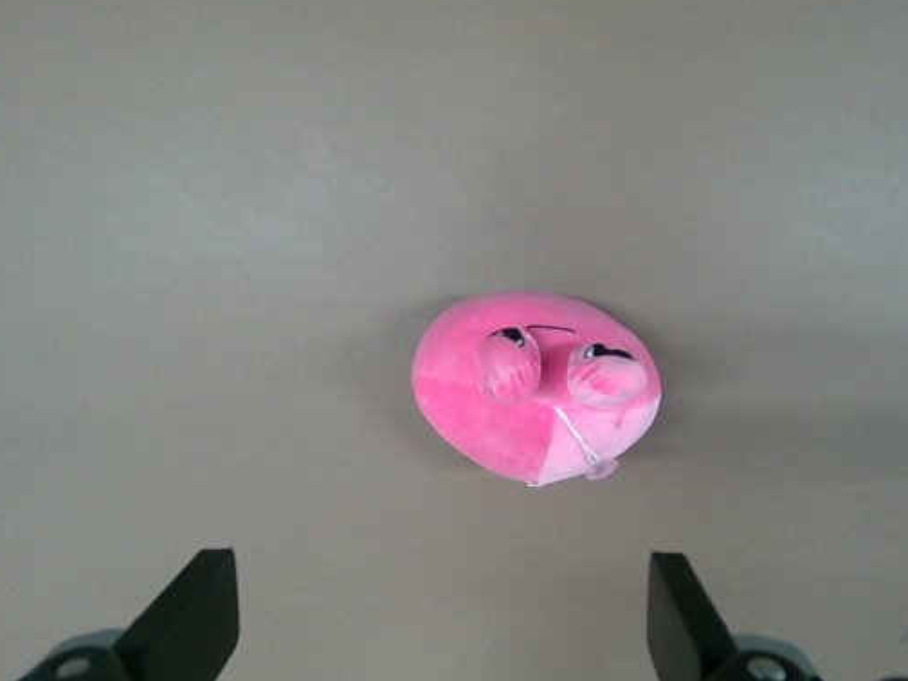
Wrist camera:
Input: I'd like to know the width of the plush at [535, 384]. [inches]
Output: 6.6 in
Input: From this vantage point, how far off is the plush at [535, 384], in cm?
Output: 43.9 cm
